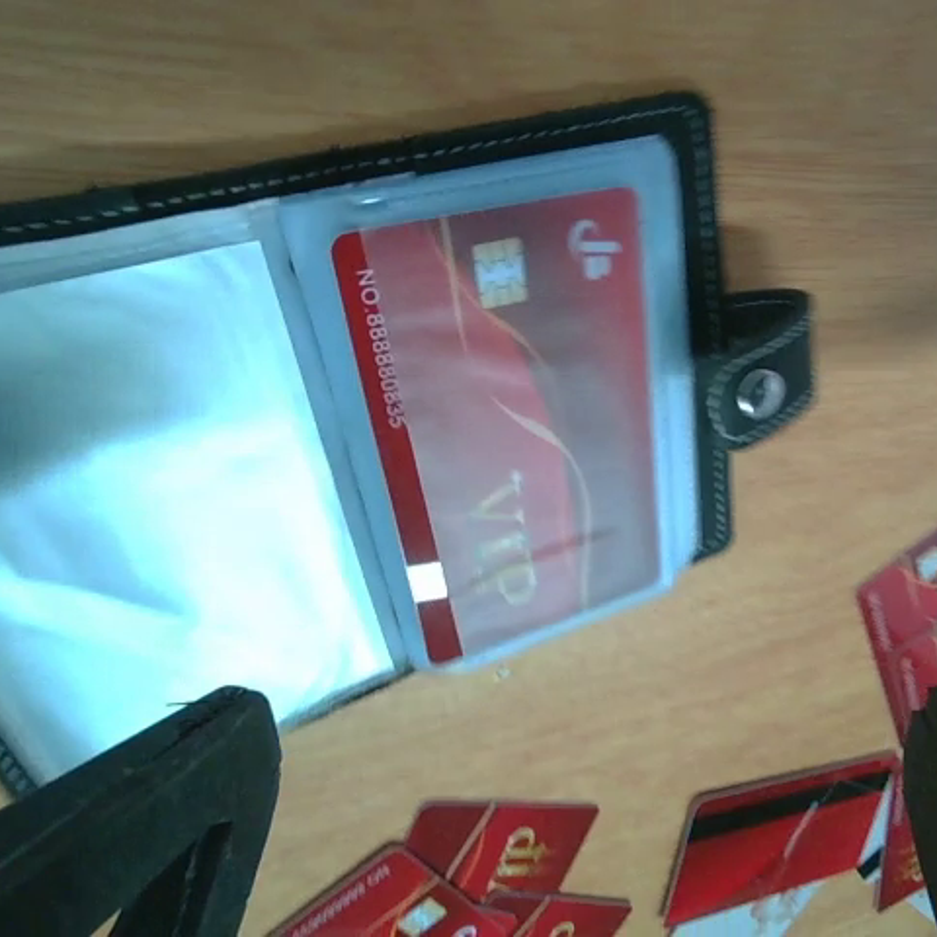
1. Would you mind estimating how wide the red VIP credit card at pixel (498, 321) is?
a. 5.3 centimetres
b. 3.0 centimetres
a
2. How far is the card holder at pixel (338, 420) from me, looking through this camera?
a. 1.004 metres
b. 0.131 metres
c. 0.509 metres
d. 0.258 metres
b
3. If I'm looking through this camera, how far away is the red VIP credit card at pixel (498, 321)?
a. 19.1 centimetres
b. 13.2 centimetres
b
